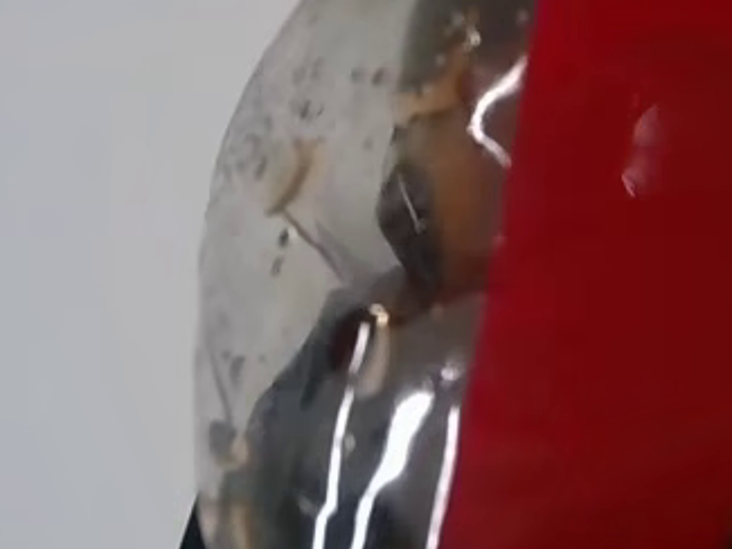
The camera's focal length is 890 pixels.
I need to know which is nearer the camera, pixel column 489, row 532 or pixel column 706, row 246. pixel column 489, row 532
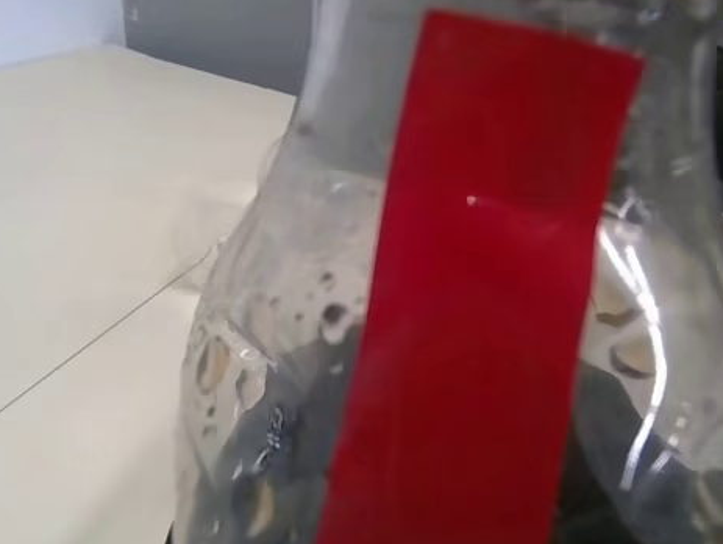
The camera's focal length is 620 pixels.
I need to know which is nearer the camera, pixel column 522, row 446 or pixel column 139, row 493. pixel column 522, row 446
